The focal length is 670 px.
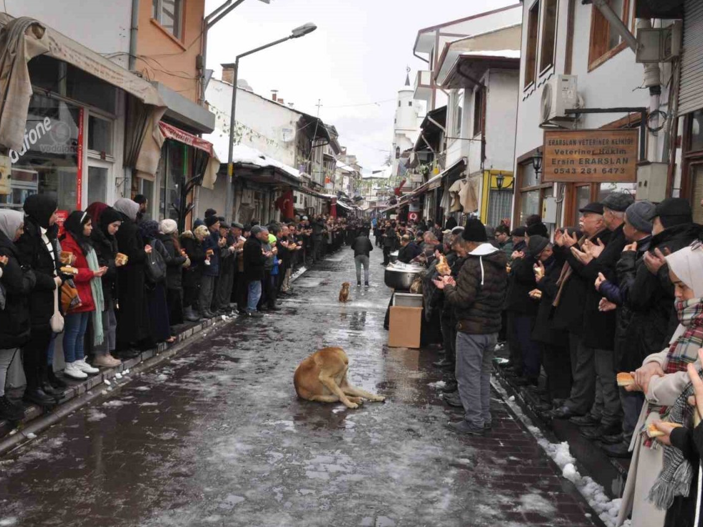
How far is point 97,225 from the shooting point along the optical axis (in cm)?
818

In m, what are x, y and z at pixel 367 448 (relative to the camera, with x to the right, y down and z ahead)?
(0.14, 1.67, 6.02)

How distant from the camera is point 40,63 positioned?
951 cm

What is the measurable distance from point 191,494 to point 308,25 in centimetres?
1405

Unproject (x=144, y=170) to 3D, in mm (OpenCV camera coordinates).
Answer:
(-3748, -1686, 12167)

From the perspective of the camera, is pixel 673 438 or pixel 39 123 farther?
pixel 39 123

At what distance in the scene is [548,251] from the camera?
7.81 metres

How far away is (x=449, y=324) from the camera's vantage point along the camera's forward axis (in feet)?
30.9

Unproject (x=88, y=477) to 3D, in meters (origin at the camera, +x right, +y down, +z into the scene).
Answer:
(-1.98, 1.61, 5.07)

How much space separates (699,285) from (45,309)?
17.9 ft

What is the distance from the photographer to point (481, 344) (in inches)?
265

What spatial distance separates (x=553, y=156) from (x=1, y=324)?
261 inches

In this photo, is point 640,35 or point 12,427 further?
point 640,35

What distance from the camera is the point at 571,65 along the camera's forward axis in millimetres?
11780

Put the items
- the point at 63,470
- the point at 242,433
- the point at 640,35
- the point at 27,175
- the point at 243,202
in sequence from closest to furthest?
the point at 63,470 → the point at 242,433 → the point at 640,35 → the point at 27,175 → the point at 243,202

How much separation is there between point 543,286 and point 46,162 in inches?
290

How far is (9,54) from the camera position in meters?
7.07

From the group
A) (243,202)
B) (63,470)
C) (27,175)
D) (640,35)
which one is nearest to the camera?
(63,470)

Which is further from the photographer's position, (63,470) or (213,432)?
(213,432)

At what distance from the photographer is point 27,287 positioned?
5.88 metres

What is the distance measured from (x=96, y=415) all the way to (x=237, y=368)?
102 inches

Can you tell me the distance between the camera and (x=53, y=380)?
22.9 feet

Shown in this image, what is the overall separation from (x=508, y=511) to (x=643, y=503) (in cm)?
183
